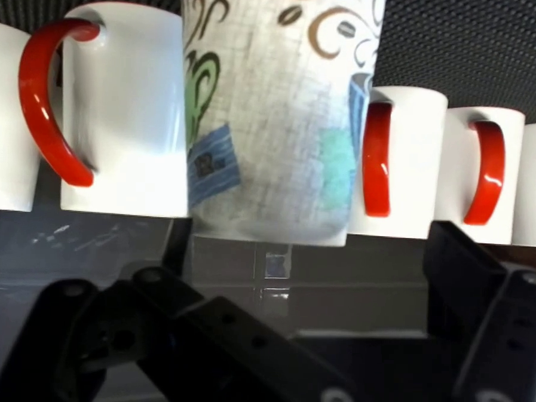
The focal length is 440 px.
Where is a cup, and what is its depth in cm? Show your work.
Position in the image: (278, 109)
Edge pixels: (186, 109), (366, 109)
Size in the image = 366 - 186 = 180 px
Actual size ≈ 6.2 cm
Distance = focal length · actual size / size in the image = 440 · 6.2 / 180 = 15.2 cm
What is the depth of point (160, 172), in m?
0.240
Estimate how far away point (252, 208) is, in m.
0.140
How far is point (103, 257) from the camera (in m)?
0.388
